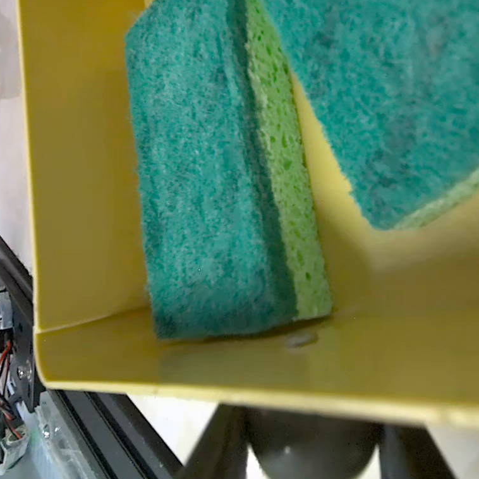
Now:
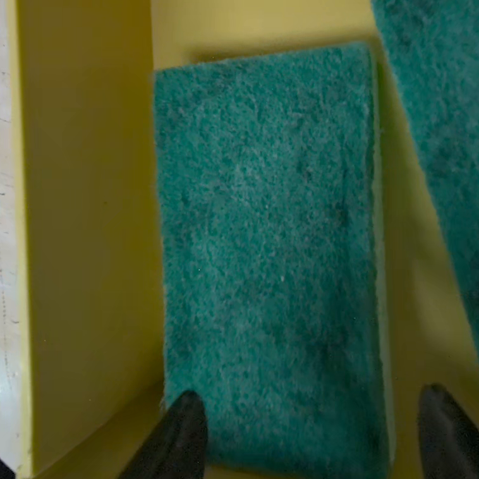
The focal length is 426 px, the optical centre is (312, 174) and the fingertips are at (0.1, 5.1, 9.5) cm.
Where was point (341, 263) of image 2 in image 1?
[225, 118]
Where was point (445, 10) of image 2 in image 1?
out of view
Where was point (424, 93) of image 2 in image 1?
out of view
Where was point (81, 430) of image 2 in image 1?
[85, 313]
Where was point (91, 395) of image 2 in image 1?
[96, 288]
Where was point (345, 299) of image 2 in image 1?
[230, 148]
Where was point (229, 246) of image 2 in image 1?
[168, 142]
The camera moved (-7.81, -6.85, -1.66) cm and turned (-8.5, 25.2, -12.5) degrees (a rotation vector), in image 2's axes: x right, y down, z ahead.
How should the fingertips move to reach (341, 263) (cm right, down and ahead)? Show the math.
Match in image 1: (225, 118)
Lens distortion: small
Without the rotation = (225, 118) rotated by (8.5, -25.2, 12.5) degrees = (15, -15)
Disparity in x = 15 − 341 = -326 px
Pixels from centre = 15 − 312 = -297 px
Depth = (focal length × move right − pixels from centre × move ahead) / disparity = (426 × (-7.81) − (-297) × (-1.66)) / (-326) = (-3327.06 − 493.02) / (-326) = -3820.08 / (-326) = 11.7 cm
Right of the camera = (x − centre x) × depth / focal length = (341 − 312) × 11.7 / 426 = 0.8 cm
Down from the camera = (y − centre y) × depth / focal length = (263 − 174) × 11.7 / 426 = 2.4 cm
From the fingertips = (right, down, depth) − fingertips = (0.8, 2.4, 11.7) − (0.1, 5.1, 9.5) = (0.7, -2.7, 2.2) cm
Between the fingers? no
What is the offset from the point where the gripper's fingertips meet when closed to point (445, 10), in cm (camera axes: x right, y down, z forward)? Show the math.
Match in image 1: out of view, so can't triangulate
Depth ≈ 10.6 cm
Right of the camera ≈ 3.3 cm
Down from the camera ≈ -3.8 cm
From the fingertips = (right, down, depth) − fingertips = (3.3, -3.8, 10.6) − (0.1, 5.1, 9.5) = (3.2, -8.9, 1.1) cm
Between the fingers? no
